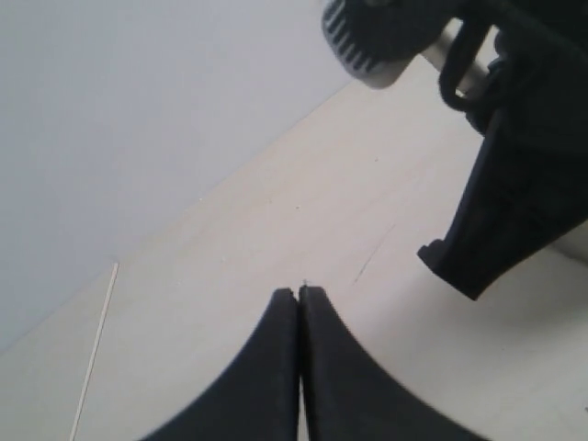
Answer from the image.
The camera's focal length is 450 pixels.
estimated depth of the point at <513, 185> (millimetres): 182
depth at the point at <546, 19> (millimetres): 152
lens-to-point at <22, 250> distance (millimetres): 683
